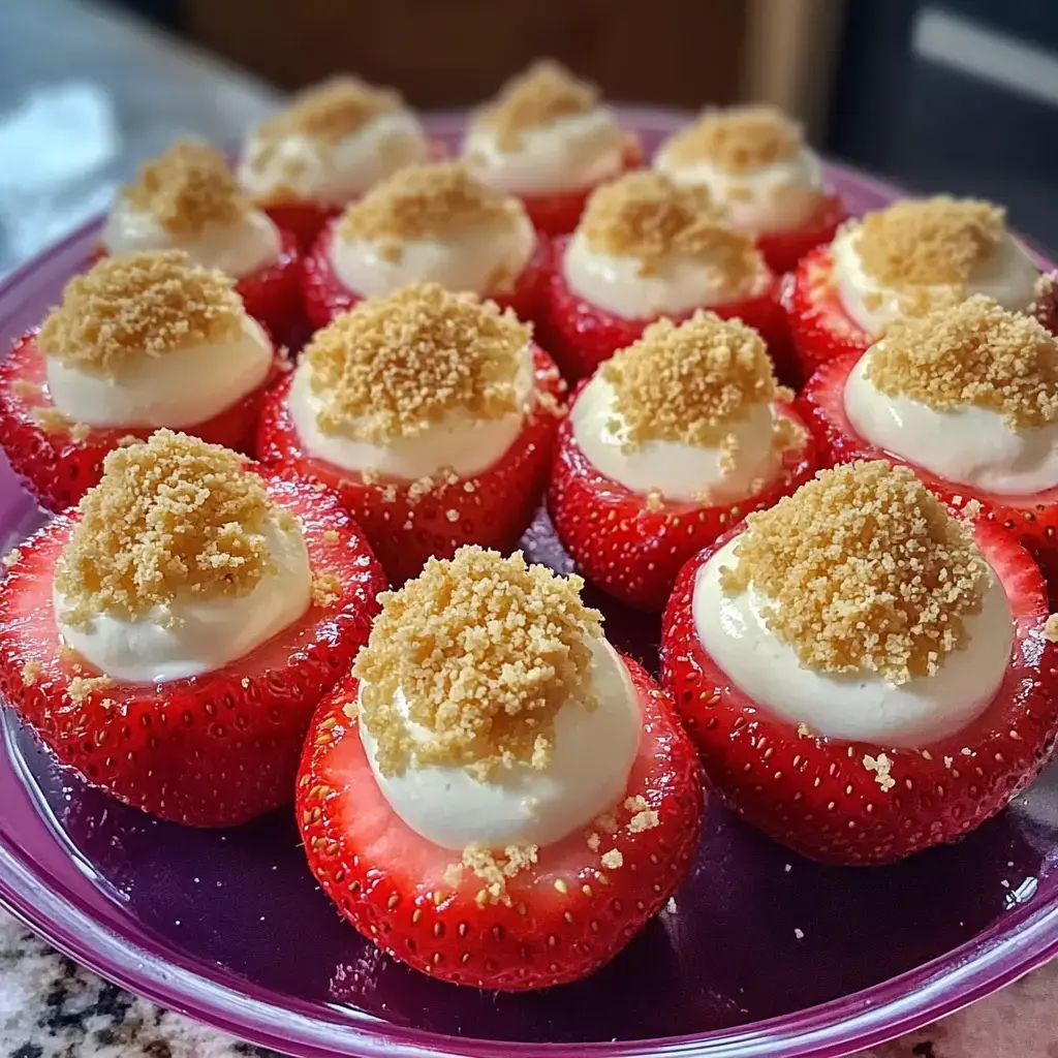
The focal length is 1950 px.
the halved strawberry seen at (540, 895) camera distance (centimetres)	20.1
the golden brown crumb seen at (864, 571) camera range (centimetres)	21.4
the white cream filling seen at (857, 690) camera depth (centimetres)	21.3
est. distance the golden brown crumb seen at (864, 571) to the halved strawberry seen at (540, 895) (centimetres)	5.0
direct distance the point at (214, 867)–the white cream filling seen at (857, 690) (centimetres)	7.7
